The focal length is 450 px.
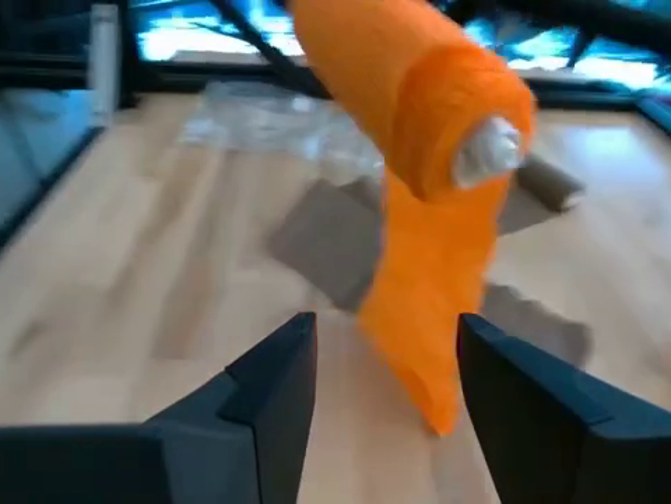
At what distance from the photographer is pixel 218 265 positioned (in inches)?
14.36

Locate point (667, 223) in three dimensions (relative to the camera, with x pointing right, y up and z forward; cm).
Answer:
(33.0, 2.8, 43.7)

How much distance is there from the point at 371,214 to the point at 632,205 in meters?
0.280

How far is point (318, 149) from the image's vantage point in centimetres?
51.0

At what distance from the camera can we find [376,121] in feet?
0.354

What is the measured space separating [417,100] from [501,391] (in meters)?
0.061

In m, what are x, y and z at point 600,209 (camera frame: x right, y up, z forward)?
(0.270, 0.043, 0.451)

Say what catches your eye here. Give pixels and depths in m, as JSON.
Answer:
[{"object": "white core", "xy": [494, 147], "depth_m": 0.093}]

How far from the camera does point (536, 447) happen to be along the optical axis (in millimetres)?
69

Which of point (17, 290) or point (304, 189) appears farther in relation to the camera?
point (304, 189)

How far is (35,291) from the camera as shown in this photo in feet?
1.097

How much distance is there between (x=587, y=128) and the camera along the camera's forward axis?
0.600m

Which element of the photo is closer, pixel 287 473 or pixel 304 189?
pixel 287 473

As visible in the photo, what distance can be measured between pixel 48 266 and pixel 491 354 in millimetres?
370

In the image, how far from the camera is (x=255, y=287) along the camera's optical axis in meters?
0.347

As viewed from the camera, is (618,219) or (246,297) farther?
(618,219)

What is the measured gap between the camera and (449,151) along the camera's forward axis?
0.318 ft

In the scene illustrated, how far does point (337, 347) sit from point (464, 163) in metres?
0.227
